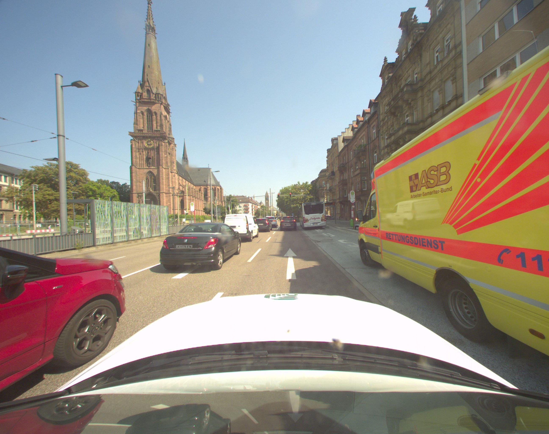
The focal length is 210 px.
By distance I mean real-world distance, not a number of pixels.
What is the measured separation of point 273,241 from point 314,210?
10.4m

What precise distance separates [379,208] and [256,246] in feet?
24.0

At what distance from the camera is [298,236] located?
15.8m

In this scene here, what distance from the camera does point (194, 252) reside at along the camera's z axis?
5771 millimetres

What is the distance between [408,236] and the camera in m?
3.48

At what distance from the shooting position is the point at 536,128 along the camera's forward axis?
5.08ft

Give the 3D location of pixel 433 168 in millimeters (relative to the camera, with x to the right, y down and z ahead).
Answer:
(2098, -633, 2775)

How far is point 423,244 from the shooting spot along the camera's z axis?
3061 millimetres

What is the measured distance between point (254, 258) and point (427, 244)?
559 centimetres

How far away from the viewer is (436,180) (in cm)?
266

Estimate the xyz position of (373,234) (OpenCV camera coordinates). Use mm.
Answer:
(2430, 467, 5239)

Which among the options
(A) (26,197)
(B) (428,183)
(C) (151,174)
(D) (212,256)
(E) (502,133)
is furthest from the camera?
(C) (151,174)

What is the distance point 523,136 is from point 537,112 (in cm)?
17

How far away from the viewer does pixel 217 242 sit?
5978mm

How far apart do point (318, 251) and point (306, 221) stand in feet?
44.2

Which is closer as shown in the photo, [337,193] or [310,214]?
[310,214]

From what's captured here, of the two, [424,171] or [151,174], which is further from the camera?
[151,174]

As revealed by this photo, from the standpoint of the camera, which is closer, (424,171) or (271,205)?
(424,171)

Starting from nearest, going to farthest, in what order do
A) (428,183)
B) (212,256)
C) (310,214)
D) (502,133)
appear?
(502,133)
(428,183)
(212,256)
(310,214)

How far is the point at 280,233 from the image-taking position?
19728 mm

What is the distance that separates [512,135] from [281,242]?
1126 centimetres

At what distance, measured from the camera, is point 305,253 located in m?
8.50

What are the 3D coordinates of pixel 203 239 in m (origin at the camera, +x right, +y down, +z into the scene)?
(-2.16, 0.68, 5.90)
